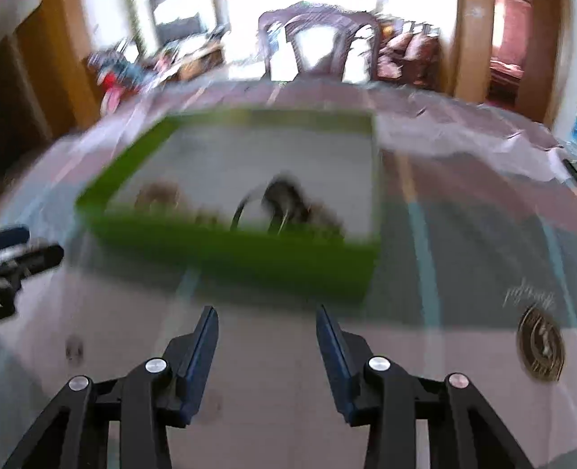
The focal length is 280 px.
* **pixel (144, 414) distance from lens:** 5.0 cm
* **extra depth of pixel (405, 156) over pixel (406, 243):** 10.0 cm
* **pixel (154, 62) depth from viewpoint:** 260.4 cm
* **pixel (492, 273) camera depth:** 21.7 cm
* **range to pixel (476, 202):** 27.6 cm
